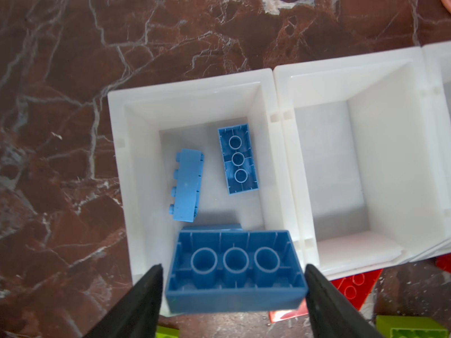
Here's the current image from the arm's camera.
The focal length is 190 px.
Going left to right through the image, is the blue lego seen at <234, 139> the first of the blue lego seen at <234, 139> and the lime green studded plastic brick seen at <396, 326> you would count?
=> Yes.
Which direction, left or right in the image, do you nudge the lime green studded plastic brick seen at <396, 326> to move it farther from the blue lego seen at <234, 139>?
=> Right.
